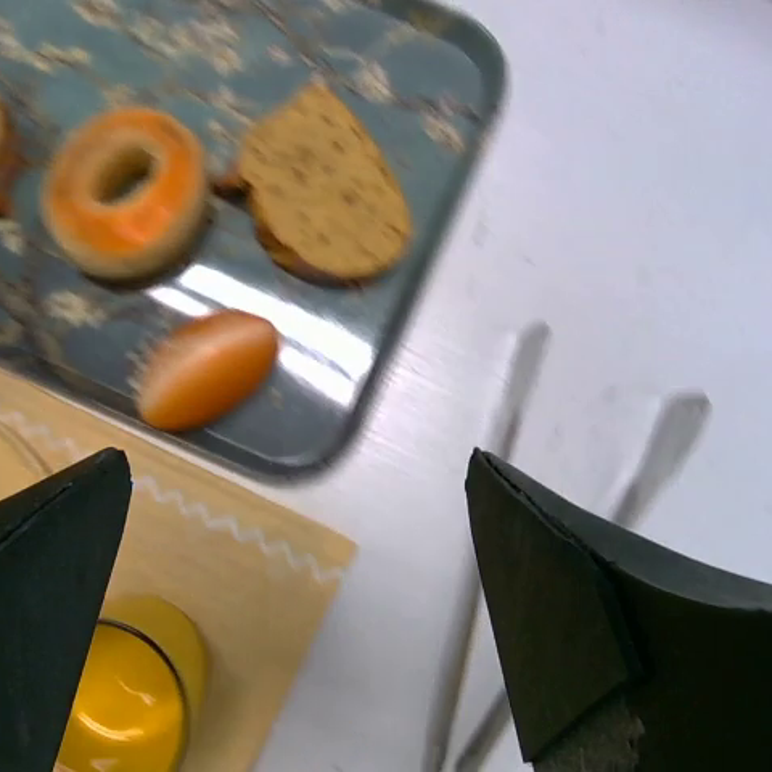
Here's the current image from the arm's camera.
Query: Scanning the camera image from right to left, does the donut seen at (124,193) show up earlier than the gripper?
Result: no
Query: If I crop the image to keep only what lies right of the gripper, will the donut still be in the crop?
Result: no
